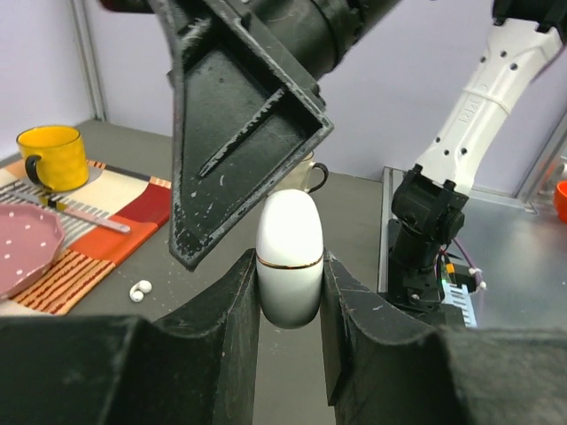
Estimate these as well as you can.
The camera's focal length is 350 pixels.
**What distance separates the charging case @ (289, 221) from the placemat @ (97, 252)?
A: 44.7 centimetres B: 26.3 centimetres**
A

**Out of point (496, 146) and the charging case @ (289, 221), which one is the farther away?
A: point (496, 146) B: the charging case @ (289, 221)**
A

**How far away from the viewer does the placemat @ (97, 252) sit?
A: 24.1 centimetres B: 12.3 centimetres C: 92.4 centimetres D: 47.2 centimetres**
D

